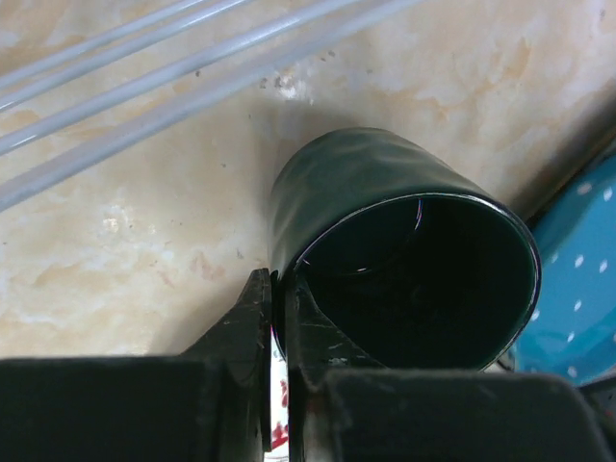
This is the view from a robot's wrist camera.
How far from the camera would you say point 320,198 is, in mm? Roughly 138mm from the viewpoint.
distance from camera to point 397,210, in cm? It's 21.5cm away.
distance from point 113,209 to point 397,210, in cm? 13.7cm or so.
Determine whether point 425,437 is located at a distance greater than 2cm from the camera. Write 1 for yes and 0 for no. 1
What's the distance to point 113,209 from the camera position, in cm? The depth is 18.2cm.
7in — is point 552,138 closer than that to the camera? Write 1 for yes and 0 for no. 0
